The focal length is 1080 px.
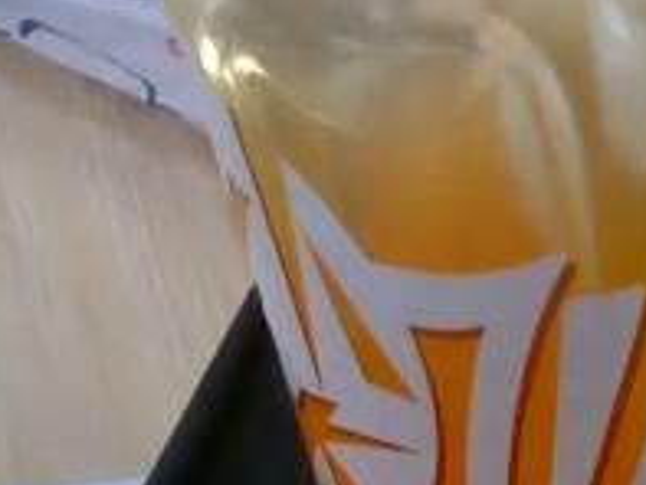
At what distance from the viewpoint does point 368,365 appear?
8.8cm

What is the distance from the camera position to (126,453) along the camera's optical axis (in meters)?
0.264

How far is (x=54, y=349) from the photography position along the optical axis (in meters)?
0.265

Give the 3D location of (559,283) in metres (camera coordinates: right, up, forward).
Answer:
(0.019, -0.003, 0.083)

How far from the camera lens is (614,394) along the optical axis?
0.290ft

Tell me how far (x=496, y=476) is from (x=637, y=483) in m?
0.013

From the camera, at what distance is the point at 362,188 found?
0.081 meters

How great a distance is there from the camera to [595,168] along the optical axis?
0.079 metres

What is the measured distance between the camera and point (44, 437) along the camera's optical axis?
25.0 centimetres

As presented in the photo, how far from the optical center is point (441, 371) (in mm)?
87

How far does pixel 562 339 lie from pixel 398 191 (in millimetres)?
19

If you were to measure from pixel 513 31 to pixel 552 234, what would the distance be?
0.63 inches

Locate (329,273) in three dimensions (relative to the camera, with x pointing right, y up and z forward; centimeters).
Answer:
(0.1, -0.3, 8.5)

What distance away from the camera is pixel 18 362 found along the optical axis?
0.255 m

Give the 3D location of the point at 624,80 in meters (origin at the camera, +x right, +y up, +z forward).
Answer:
(0.022, 0.012, 0.076)
